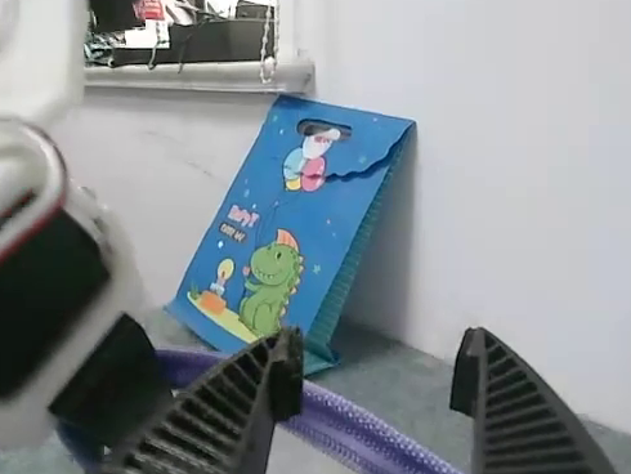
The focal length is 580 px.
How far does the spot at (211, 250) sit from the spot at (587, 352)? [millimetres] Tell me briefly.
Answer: Looks like 368 mm.
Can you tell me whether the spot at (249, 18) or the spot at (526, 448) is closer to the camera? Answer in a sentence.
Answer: That's the spot at (526, 448).
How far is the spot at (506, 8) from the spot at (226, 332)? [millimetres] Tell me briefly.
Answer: Somewhere around 370 mm.
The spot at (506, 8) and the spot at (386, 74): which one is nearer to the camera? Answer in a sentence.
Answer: Pretty sure it's the spot at (506, 8).
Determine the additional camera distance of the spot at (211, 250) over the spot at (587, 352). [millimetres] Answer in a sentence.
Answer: My estimate is 168 mm.
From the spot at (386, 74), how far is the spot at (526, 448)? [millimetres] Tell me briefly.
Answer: Roughly 487 mm in a straight line.
